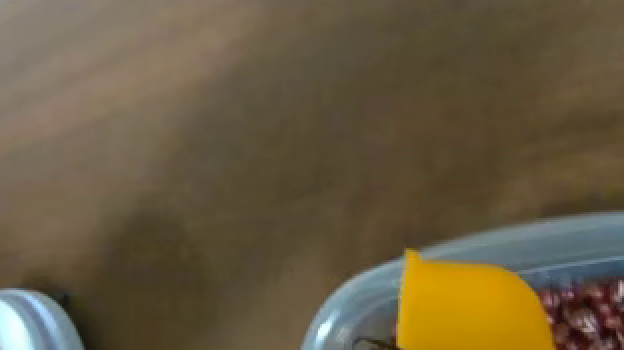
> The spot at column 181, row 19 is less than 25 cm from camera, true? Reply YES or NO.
NO
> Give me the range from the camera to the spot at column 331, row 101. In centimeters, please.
33.3 cm, roughly.
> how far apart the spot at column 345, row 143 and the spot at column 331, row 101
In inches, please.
They're about 1.0 in apart.
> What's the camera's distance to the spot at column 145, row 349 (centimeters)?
Roughly 37.8 cm from the viewpoint.
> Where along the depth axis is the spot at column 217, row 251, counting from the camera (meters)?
The spot at column 217, row 251 sits about 0.359 m away.
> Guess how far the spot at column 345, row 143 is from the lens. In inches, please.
That's 12.7 in.
